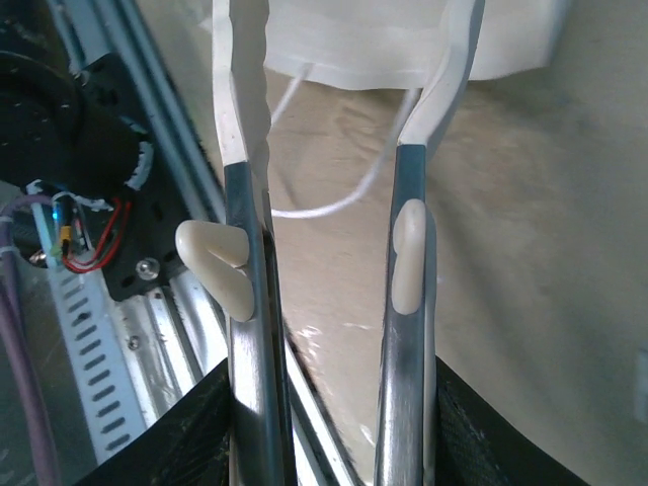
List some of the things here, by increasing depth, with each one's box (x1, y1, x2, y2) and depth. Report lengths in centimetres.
perforated metal strip: [34, 208, 146, 464], 25.8 cm
white plastic bag: [265, 0, 570, 90], 26.3 cm

